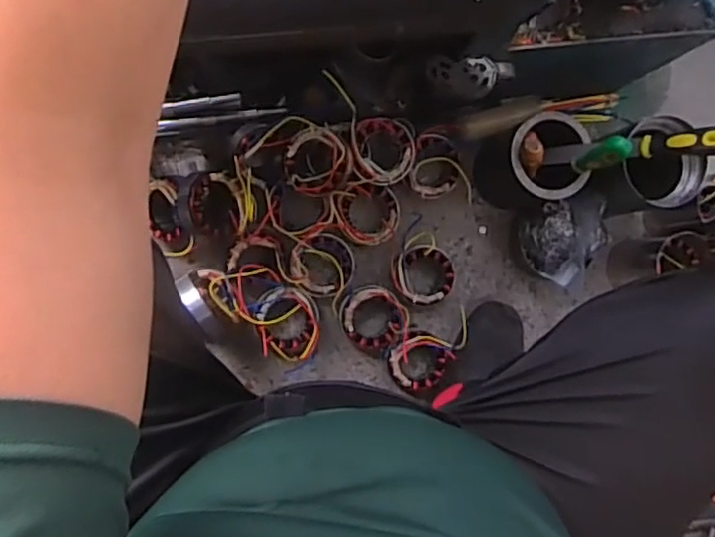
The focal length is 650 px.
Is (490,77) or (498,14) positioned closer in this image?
(498,14)

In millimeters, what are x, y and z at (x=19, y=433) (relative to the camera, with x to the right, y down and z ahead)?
(-97, 48, 186)

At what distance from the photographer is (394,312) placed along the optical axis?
904 millimetres

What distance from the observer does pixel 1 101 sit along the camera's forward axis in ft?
0.58

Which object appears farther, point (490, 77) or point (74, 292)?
point (490, 77)

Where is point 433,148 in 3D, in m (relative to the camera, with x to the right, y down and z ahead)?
(0.108, -0.171, 0.919)

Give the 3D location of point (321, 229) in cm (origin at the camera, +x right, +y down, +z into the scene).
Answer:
(-5.0, -5.5, 89.8)

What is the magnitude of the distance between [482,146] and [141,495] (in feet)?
2.26

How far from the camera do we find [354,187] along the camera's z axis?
89.4cm

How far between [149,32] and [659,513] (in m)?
0.56

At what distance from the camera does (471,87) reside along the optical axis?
73.4cm

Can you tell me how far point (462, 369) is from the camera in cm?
90.1

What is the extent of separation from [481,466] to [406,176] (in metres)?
0.51

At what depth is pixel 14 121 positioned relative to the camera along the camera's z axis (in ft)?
0.59

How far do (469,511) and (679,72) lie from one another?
0.88 metres

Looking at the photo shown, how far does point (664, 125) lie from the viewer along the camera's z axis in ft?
2.75

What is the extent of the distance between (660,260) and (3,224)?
899 millimetres

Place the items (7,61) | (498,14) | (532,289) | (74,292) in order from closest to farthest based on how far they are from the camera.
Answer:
(7,61)
(74,292)
(498,14)
(532,289)

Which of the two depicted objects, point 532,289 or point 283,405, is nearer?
point 283,405

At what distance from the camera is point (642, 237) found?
100.9cm

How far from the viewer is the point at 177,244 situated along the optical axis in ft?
2.83

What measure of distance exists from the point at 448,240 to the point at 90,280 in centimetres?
79.6

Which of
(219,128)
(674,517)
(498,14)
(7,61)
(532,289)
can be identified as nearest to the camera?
(7,61)
